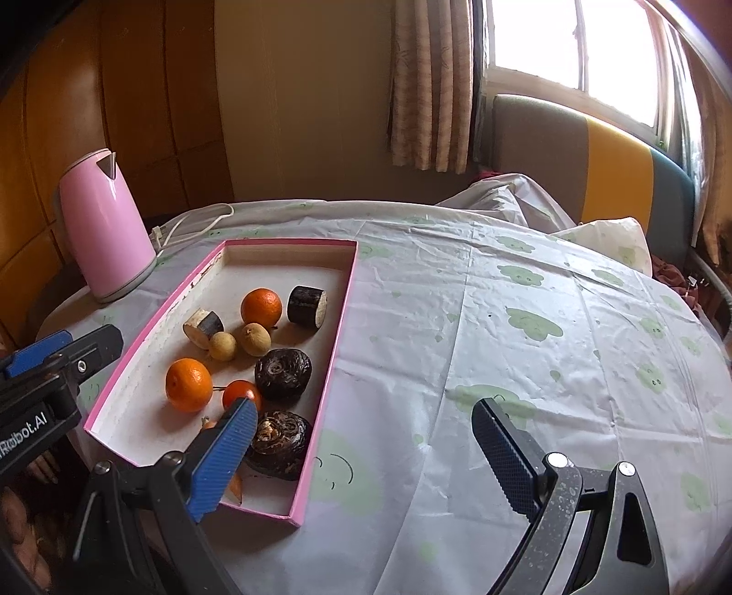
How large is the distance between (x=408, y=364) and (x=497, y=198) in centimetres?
59.9

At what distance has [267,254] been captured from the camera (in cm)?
34.9

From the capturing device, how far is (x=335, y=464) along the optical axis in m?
0.163

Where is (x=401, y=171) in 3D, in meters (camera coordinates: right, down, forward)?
(0.175, -0.686, 1.173)

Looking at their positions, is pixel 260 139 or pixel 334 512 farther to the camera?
pixel 260 139

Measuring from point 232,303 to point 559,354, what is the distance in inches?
13.65

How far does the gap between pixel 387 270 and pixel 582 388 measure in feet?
0.836

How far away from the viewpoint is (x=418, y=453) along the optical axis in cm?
16.9

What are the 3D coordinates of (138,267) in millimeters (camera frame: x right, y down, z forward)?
(-362, -84, 339)

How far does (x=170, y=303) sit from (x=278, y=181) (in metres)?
1.444

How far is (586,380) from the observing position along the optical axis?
7.91 inches

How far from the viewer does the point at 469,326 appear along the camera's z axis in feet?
0.864

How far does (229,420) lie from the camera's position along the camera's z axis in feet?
0.289

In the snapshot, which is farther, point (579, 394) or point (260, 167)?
point (260, 167)

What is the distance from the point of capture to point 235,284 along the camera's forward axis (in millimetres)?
313

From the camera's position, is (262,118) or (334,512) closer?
(334,512)

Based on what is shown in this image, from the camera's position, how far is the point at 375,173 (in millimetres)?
1239

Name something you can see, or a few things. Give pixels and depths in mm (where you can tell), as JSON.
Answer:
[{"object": "small red-orange fruit", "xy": [243, 394]}, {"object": "tabletop", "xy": [526, 297], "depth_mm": 297}]
